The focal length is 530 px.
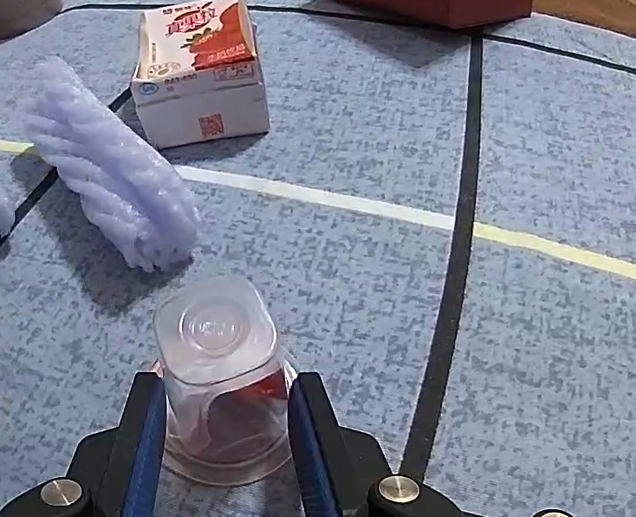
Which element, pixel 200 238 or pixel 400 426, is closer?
pixel 400 426

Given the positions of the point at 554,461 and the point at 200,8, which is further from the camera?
the point at 200,8

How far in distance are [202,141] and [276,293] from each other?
84 mm

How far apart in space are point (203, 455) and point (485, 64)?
8.76 inches

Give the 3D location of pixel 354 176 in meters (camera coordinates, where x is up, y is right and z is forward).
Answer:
(0.029, 0.014, 0.193)

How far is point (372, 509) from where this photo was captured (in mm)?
78

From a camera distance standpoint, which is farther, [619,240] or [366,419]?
[619,240]

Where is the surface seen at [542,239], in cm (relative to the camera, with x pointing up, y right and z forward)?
(0.6, 7.7, 17.0)

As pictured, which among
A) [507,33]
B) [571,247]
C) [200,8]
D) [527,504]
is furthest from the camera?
[507,33]

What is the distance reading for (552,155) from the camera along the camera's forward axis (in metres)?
0.200

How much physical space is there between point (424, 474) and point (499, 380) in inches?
1.35

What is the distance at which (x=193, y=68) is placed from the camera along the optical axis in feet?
0.614

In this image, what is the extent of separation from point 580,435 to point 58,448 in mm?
139

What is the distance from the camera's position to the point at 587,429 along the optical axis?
0.126 metres

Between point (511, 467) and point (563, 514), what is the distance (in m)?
0.050

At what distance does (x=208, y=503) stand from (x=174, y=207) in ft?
0.281

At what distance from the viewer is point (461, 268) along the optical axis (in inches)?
6.44

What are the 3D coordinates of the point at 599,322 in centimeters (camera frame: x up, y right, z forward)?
(-1.9, 8.8, 14.9)

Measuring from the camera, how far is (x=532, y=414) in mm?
131

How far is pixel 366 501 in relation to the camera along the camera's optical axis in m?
0.079

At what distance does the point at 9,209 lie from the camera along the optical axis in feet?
0.558

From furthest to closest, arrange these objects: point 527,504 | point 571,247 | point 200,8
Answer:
point 200,8
point 571,247
point 527,504

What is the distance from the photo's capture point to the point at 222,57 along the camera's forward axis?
0.190 metres
